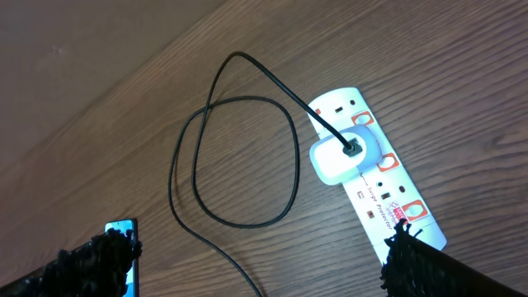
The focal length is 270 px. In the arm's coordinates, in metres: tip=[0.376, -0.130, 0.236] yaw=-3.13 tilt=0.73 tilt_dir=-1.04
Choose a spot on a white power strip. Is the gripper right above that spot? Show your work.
White power strip: pixel (388, 201)
Spot straight below the gripper: (348, 212)
Offset right in the image ≈ 0.044 m
Offset up in the image ≈ 0.013 m
Image right, in the arm's axes = (cos(yaw), sin(yaw)) = (cos(-3.13), sin(-3.13)) = (-1.000, -0.012)
Image up, in the arm's axes = (-sin(yaw), cos(yaw)) = (0.012, -1.000)
Move = offset right × image right + offset up × image up = 0.044 × (-1.000, -0.012) + 0.013 × (0.012, -1.000) = (-0.044, -0.014) m
Goal = tip + move = (0.376, -0.130) + (-0.044, -0.014) = (0.332, -0.144) m
Distance to move = √((-0.044)² + (-0.014)²) = 0.046 m
Lined up (within 0.02 m)? 0.046 ≥ 0.02, so no
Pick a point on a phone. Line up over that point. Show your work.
Phone: pixel (130, 223)
Spot straight below the gripper: (348, 212)
Offset right in the image ≈ -0.360 m
Offset up in the image ≈ -0.026 m
Image right, in the arm's axes = (cos(yaw), sin(yaw)) = (cos(-3.13), sin(-3.13)) = (-1.000, -0.012)
Image up, in the arm's axes = (-sin(yaw), cos(yaw)) = (0.012, -1.000)
Move = offset right × image right + offset up × image up = -0.360 × (-1.000, -0.012) + (-0.026) × (0.012, -1.000) = (0.360, 0.030) m
Goal = tip + move = (0.376, -0.130) + (0.360, 0.030) = (0.736, -0.100) m
Distance to move = √(0.360² + 0.030²) = 0.361 m
Lined up to begin with (within 0.02 m)? 0.361 ≥ 0.02, so no
